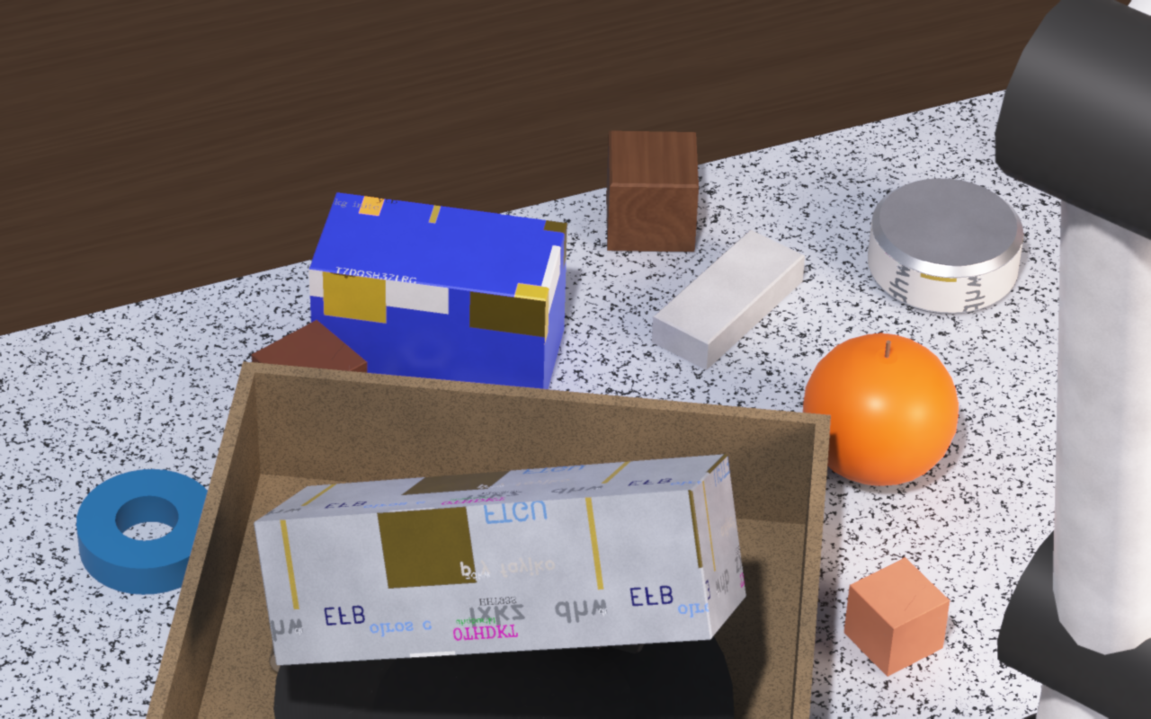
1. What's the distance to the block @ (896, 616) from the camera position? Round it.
approx. 1.6 metres
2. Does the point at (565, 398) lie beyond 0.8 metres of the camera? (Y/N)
Y
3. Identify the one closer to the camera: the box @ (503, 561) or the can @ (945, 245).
the box
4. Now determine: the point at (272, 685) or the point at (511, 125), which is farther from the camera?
the point at (511, 125)
